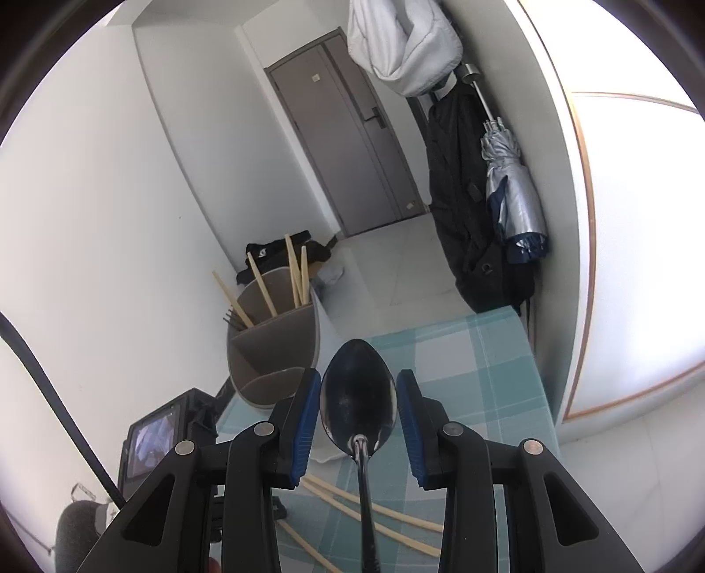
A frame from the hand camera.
Question: Along the camera's optical axis, how much farther is the grey door at (353, 146) than the spot at pixel (248, 436)? Round it.
Answer: Estimated 2.08 metres.

Question: Locate the hanging black coat with one point.
Answer: (463, 199)

Question: Locate any holder with one point.
Answer: (273, 353)

Question: Please give distance of the spot at pixel (181, 331) from the spot at pixel (470, 342). Round it.
Answer: They're about 1.15 metres apart.

Question: whats closer to the camera the folded umbrella at (511, 199) or the spot at pixel (346, 154)
Answer: The closer one is the folded umbrella at (511, 199).

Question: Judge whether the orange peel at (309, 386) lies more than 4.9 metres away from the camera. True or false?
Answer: There isn't an orange peel in this view.

Question: does the spot at pixel (360, 265) sit further than 0.9 metres away from the lens
True or false?
Answer: true

